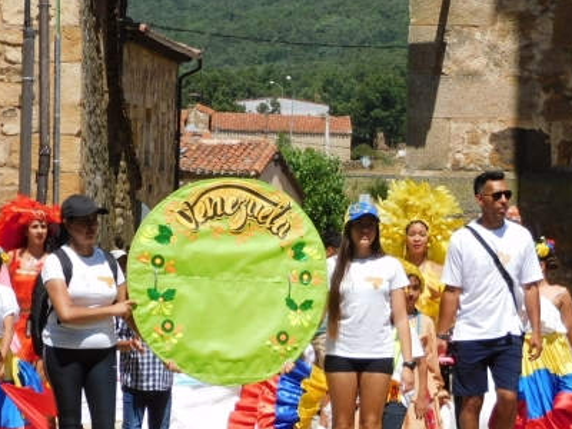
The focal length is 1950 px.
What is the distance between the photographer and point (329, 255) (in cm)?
1354

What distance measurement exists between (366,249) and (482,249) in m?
1.44

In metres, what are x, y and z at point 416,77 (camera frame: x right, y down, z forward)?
(1.16, -1.21, 17.25)

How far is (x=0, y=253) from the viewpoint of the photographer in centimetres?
1266

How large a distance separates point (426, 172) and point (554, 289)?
5230 millimetres

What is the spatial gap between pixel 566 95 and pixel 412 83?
4.53 ft

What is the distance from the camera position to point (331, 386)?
385 inches

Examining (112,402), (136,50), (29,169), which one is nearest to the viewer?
(112,402)

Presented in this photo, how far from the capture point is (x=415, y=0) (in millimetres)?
17209

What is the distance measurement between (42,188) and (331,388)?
7196 millimetres

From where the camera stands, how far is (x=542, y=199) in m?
17.0

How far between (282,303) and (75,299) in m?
1.09

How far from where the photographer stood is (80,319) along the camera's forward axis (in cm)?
932

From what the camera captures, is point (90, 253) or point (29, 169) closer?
point (90, 253)

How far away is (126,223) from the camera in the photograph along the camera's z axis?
969 inches

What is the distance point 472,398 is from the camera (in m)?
11.1

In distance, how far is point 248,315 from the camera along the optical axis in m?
9.83

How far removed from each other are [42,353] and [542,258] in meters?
4.17

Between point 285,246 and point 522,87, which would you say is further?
point 522,87

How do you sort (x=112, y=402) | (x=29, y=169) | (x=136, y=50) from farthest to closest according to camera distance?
1. (x=136, y=50)
2. (x=29, y=169)
3. (x=112, y=402)

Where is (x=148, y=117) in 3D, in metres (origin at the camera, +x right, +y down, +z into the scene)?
(-2.85, -2.00, 40.45)

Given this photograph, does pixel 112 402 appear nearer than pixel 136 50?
Yes

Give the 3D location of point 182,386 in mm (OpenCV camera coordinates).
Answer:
(-653, 1087, 12318)
